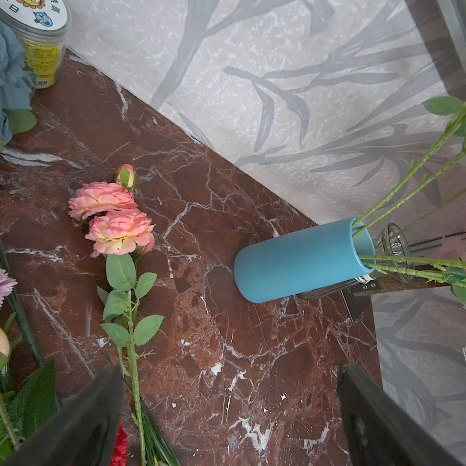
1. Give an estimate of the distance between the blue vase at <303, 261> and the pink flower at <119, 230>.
242 mm
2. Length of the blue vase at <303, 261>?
219 mm
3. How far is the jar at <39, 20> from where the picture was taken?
282 mm
